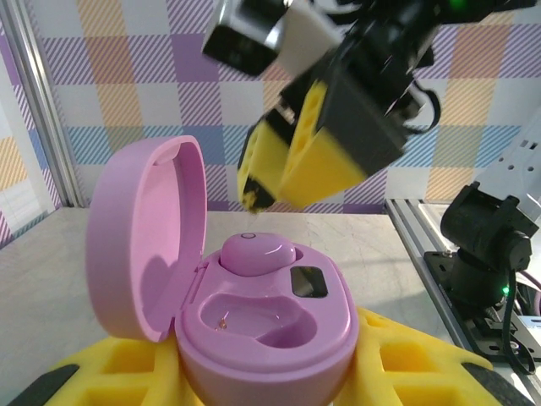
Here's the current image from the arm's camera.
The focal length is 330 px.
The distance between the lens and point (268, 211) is 72.2 cm.
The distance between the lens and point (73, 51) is 66.3 cm.
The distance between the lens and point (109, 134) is 73.4 cm.
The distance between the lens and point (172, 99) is 68.8 cm.
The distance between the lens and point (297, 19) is 19.7 cm.
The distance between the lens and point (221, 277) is 8.5 cm.
